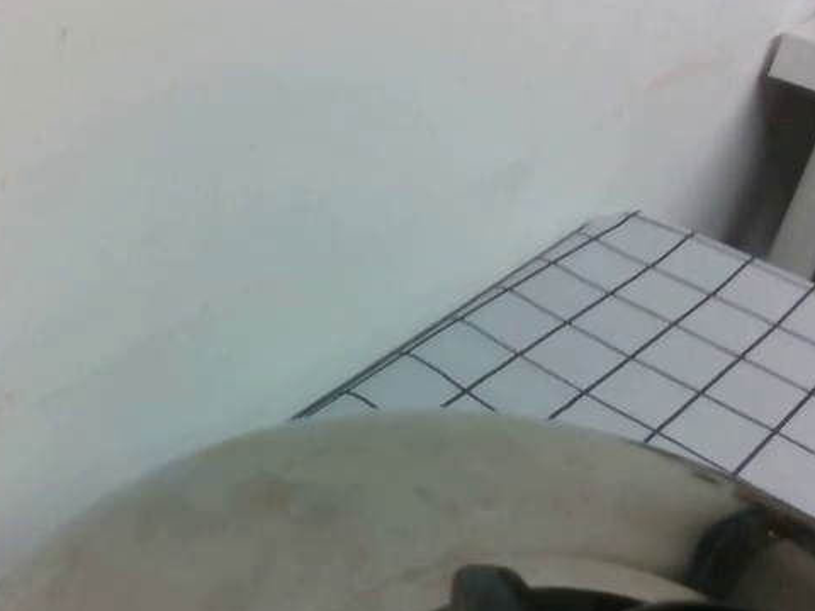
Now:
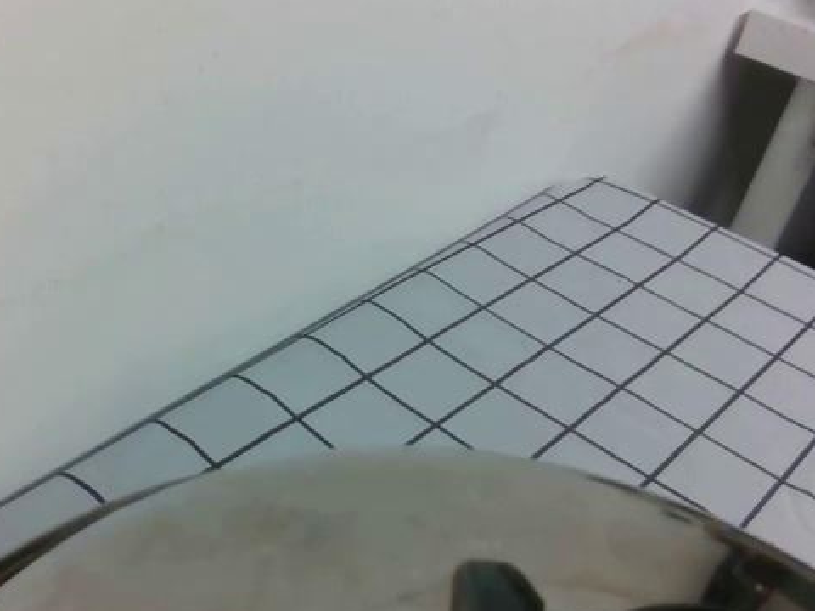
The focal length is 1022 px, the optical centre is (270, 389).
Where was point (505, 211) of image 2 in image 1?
[540, 252]
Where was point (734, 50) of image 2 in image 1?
[768, 73]
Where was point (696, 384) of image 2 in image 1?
[732, 425]
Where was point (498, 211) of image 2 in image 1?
[533, 252]
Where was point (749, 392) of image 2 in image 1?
[784, 432]
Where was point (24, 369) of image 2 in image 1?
[82, 446]
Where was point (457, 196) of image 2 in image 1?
[490, 245]
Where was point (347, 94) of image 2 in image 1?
[377, 168]
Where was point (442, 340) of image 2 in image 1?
[479, 390]
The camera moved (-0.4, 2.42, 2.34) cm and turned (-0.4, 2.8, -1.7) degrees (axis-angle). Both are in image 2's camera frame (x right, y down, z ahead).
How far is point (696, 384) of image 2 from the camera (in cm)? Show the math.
Same point in image 1: (732, 425)
Lens distortion: small
With the camera's turn undone = (732, 425) rotated by (0.4, -2.8, 1.7) degrees = (672, 430)
Shift in y = 430 − 384 = 46 px
Pixels from centre = 430 − 389 = 41 px
Depth = (focal length × move down − pixels from centre × move ahead) / shift = (1022 × 2.42 − 41 × 2.34) / 46 = (2473.24 − 95.94) / 46 = 2377.3 / 46 = 51.7 cm
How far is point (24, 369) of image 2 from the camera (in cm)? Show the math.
Same point in image 1: (82, 446)
Lens distortion: small
With the camera's turn undone = (82, 446) rotated by (0.4, -2.8, 1.7) degrees = (28, 433)
Shift in y = 433 − 369 = 64 px
Pixels from centre = 433 − 389 = 44 px
Depth = (focal length × move down − pixels from centre × move ahead) / shift = (1022 × 2.42 − 44 × 2.34) / 64 = (2473.24 − 102.96) / 64 = 2370.28 / 64 = 37.0 cm
